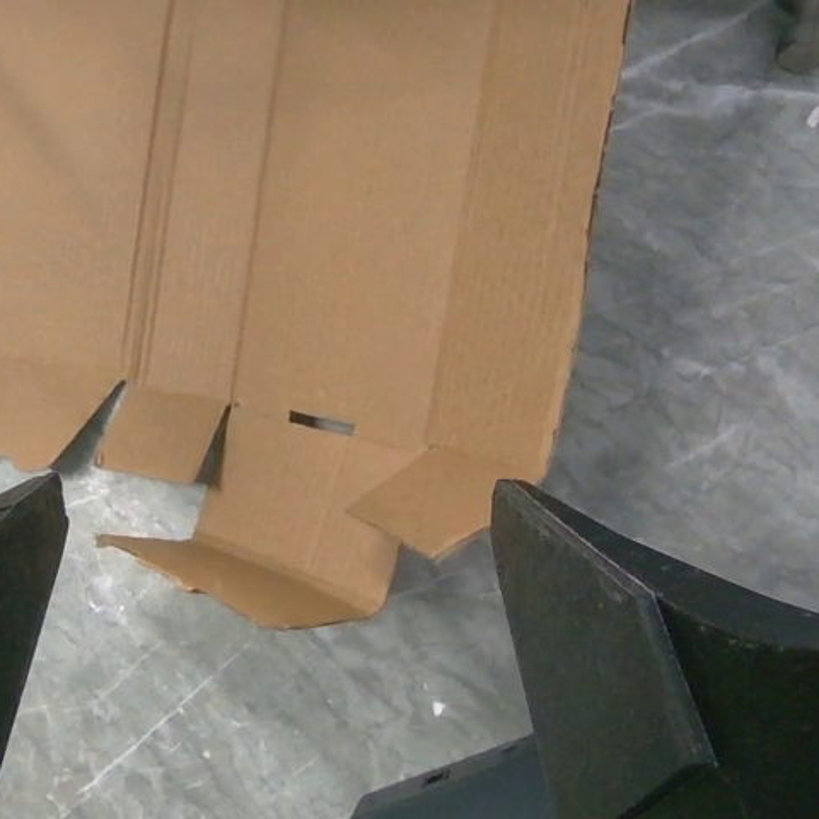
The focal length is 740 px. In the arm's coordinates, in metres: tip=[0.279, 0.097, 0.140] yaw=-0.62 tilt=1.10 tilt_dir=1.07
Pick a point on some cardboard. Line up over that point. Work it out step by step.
Cardboard: at (234, 203)
Going straight down, the gripper lands at: (358, 525)
Gap right in the picture ≈ -0.049 m
Gap up in the picture ≈ 0.126 m
Picture right, in the arm's axes = (cos(yaw), sin(yaw)) = (cos(-0.62), sin(-0.62)) = (0.814, -0.581)
Picture up, in the arm's axes = (-sin(yaw), cos(yaw)) = (0.581, 0.814)
Move = gap right × picture right + gap up × picture up = -0.049 × (0.814, -0.581) + 0.126 × (0.581, 0.814) = (0.033, 0.131) m
Goal = tip + move = (0.279, 0.097) + (0.033, 0.131) = (0.312, 0.228) m
Distance to move = √(0.033² + 0.131²) = 0.135 m
Lined up before the move (within 0.02 m)? 0.135 ≥ 0.02, so no
